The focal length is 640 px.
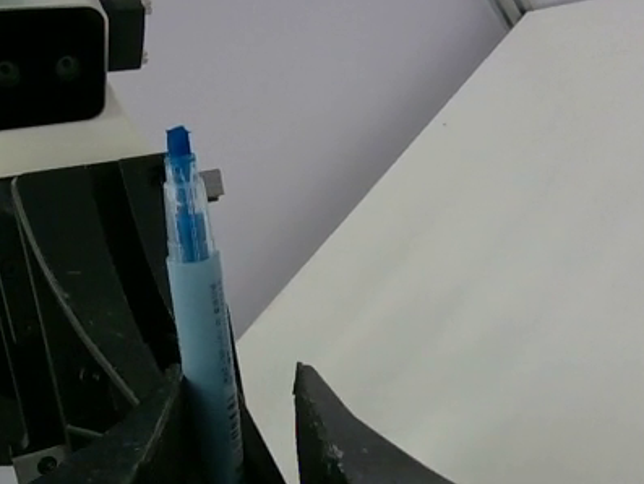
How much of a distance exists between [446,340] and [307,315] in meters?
0.192

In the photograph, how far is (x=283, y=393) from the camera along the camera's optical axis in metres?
0.610

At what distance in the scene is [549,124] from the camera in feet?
2.135

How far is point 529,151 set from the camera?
639mm

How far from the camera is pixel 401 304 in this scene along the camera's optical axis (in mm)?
595

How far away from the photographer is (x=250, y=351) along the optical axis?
699 mm

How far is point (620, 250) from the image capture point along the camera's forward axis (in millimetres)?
484

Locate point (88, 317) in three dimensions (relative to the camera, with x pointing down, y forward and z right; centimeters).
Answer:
(1.9, 15.7, -6.0)

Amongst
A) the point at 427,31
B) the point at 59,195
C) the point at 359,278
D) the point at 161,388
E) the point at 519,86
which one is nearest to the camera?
the point at 161,388

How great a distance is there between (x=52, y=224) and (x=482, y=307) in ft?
1.370

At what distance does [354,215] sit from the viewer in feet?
2.515

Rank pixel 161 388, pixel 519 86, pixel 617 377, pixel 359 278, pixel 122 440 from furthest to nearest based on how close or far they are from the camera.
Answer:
pixel 519 86
pixel 359 278
pixel 617 377
pixel 161 388
pixel 122 440

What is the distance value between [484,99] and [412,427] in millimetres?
430

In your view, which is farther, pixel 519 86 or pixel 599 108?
pixel 519 86

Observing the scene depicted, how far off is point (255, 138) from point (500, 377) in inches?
16.84

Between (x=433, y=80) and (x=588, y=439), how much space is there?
587 millimetres

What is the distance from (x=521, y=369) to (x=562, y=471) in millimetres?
87

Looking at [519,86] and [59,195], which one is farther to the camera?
[519,86]

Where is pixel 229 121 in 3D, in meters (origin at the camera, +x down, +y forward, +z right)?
(-0.141, 0.748, -0.109)

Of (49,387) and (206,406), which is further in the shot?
(49,387)

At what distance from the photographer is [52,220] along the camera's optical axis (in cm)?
16.8

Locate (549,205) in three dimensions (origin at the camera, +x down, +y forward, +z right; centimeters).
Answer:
(-3.0, 56.8, 19.2)

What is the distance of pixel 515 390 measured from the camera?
17.72 inches
